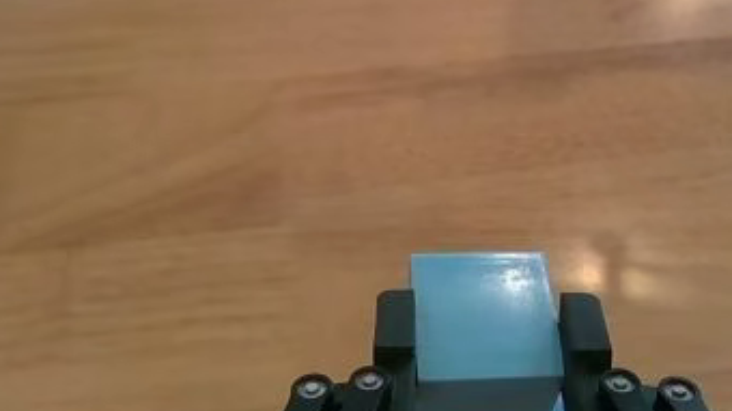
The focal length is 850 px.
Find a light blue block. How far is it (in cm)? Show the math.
Position in the image: (485, 313)
Opposite edges: (418, 348), (558, 344)
Apparent span = sqrt((558 - 418)**2 + (348 - 344)**2) = 140 px
Physical span ~ 2.9 cm
Distance = focal length * physical span / apparent span = 850 * 2.9 / 140 = 17.6 cm
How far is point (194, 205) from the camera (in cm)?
31.3
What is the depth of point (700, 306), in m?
0.283
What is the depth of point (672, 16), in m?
0.387
